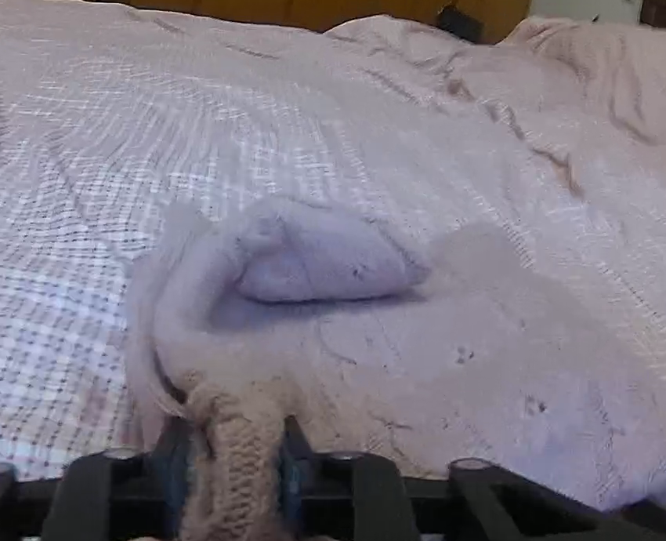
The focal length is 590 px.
The photo places the spot at pixel <647, 14> at a depth of 198.5 cm.
Given the spot at pixel <617, 285> and the spot at pixel <210, 121>, the farther one from the lens is the spot at pixel <210, 121>.
In terms of distance to the camera, between the spot at pixel <636, 112> and the spot at pixel <208, 110> the larger belongs to the spot at pixel <636, 112>.
